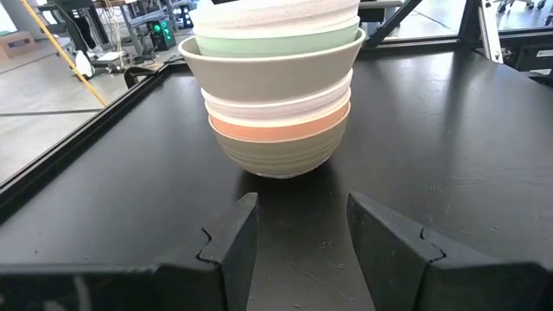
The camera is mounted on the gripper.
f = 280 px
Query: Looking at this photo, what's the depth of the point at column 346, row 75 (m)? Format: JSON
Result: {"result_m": 0.249}
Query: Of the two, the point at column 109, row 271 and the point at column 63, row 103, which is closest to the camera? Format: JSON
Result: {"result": "point at column 109, row 271"}
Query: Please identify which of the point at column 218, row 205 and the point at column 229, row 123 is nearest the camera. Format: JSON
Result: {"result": "point at column 229, row 123"}
